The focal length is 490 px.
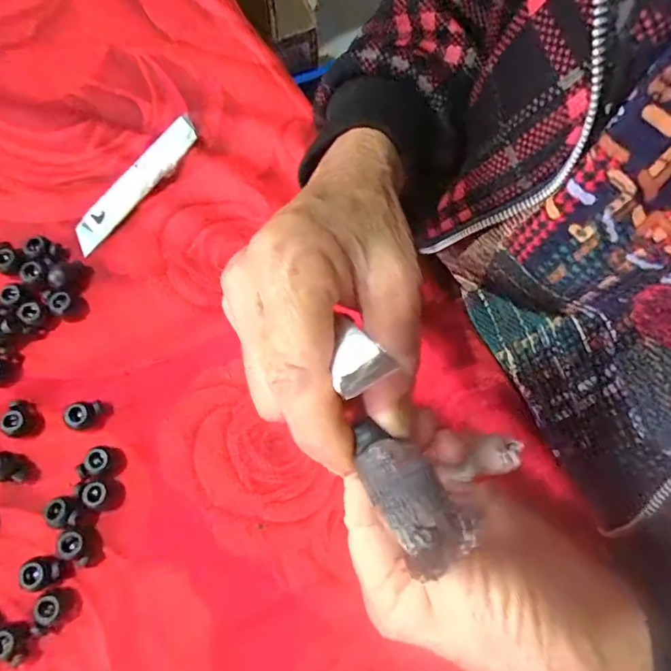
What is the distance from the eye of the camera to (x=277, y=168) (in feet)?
1.03

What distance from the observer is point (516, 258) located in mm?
222

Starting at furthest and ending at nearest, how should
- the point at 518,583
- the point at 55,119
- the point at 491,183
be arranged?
the point at 55,119 → the point at 491,183 → the point at 518,583

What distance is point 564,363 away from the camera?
0.780ft

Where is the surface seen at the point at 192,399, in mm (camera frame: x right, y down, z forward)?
(-81, 36, 280)

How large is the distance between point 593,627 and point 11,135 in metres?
0.40

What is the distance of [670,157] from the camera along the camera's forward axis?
6.03 inches

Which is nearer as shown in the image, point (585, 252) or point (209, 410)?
point (585, 252)

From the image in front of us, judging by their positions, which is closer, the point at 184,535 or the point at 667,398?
the point at 667,398

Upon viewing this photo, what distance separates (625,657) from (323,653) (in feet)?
0.44

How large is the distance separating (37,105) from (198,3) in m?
0.13

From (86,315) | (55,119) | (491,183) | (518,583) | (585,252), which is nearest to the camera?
(518,583)

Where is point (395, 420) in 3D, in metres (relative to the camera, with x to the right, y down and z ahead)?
(0.020, 0.028, 0.163)

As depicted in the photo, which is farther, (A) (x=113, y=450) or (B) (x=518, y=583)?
(A) (x=113, y=450)

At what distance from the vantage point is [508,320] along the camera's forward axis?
270mm

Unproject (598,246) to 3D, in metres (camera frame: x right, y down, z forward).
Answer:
(0.097, -0.033, 0.182)

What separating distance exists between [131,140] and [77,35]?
9.9 cm

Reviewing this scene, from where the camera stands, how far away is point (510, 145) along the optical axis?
208 millimetres

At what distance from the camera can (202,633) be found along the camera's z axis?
238 millimetres

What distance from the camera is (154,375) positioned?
0.924 feet

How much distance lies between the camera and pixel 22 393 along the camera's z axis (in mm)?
269

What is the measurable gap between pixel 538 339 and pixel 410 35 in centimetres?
17.5

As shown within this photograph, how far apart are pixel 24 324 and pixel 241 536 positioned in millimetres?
162
